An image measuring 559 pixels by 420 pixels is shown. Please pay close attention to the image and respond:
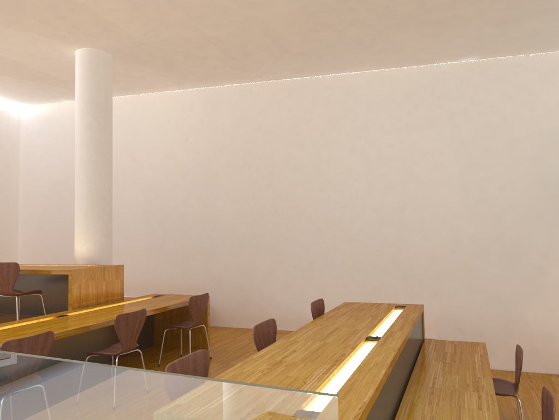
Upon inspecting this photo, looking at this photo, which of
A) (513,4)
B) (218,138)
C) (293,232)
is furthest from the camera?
(218,138)

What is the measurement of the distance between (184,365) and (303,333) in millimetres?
1148

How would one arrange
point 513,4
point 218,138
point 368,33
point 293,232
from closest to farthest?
1. point 513,4
2. point 368,33
3. point 293,232
4. point 218,138

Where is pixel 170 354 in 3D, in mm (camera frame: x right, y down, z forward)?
(-1191, 1579, 5295)

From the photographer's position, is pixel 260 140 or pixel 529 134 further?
pixel 260 140

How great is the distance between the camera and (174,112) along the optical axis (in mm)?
7326

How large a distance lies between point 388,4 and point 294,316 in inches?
156

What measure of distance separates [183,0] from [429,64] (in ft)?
10.2

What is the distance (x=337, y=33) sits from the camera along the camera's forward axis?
17.2 ft

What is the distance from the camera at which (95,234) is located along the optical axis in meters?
5.66

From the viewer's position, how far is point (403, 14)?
4.79m

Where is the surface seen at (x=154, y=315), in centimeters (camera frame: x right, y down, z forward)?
(-149, 126, 578)

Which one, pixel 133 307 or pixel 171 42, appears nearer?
pixel 133 307

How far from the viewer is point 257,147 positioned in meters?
6.81

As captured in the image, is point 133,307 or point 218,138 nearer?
point 133,307

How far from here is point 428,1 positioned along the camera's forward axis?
179 inches

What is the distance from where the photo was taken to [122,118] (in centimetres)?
767

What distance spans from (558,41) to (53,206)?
760cm

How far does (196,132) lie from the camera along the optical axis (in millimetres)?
7172

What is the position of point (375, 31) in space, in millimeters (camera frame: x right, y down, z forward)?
(1029, -1904, 5170)

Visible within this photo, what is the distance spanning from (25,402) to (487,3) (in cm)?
474

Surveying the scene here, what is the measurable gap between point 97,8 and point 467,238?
189 inches

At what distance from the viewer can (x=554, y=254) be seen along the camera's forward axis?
17.9 ft
